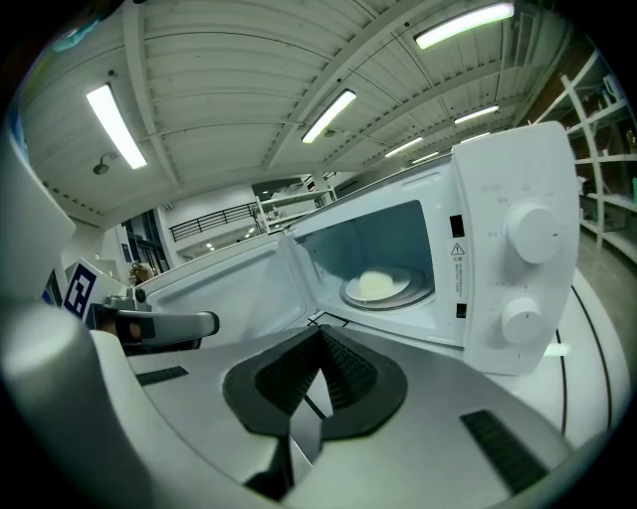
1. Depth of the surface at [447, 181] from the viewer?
Approx. 4.3 inches
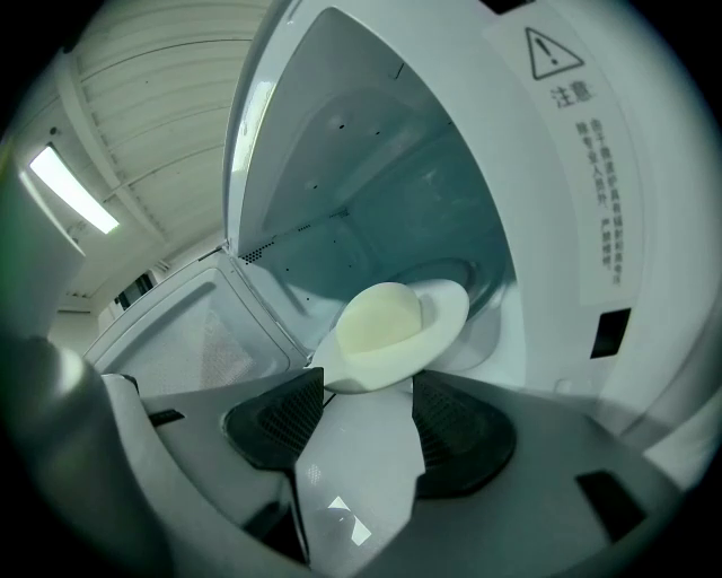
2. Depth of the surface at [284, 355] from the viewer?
Approx. 9.7 inches
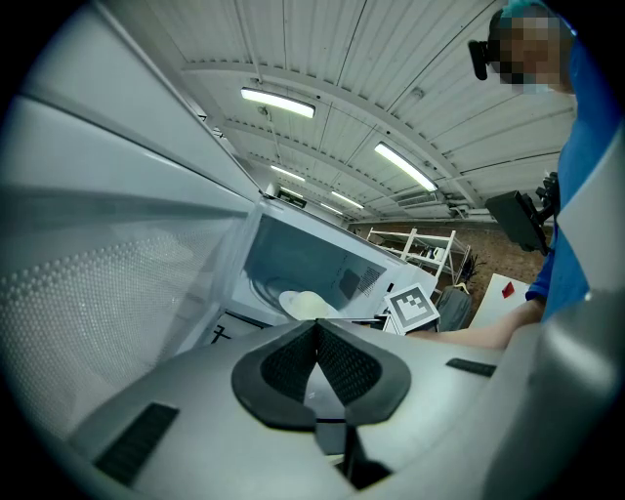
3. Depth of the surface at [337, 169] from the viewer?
Approx. 144.8 inches
